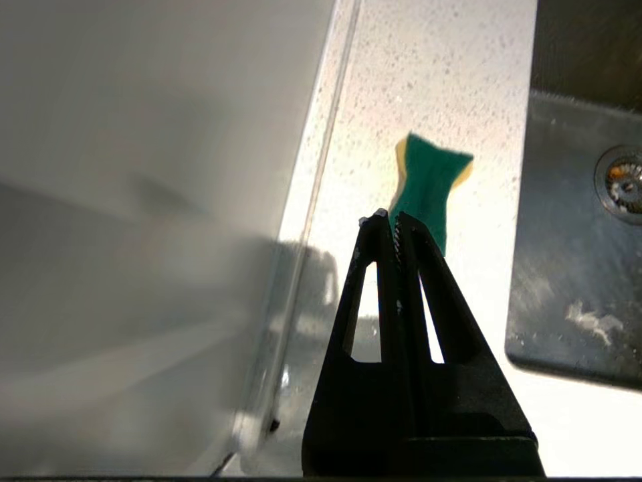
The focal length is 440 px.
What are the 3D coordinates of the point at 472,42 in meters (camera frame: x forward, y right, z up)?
(0.353, 0.128, 0.167)

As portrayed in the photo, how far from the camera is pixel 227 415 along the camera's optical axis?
0.803 ft

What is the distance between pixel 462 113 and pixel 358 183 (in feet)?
0.344

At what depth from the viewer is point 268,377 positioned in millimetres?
270

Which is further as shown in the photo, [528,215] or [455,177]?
[528,215]

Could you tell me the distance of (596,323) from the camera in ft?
1.713

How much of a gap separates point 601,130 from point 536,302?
269 mm

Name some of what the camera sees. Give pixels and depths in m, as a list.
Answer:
- green-and-yellow sponge [429,181]: 0.309 m

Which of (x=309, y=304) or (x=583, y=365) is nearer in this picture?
(x=309, y=304)

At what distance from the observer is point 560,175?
1.892 feet

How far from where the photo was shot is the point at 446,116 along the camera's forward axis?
33.5 centimetres

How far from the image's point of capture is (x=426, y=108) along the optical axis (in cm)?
33.7

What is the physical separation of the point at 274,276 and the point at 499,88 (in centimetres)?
23.9

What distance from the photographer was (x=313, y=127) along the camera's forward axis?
0.921 feet

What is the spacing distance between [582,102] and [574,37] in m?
0.122

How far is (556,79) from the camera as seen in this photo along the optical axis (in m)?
0.557

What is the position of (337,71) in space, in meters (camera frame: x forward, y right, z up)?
(0.293, 0.012, 0.115)
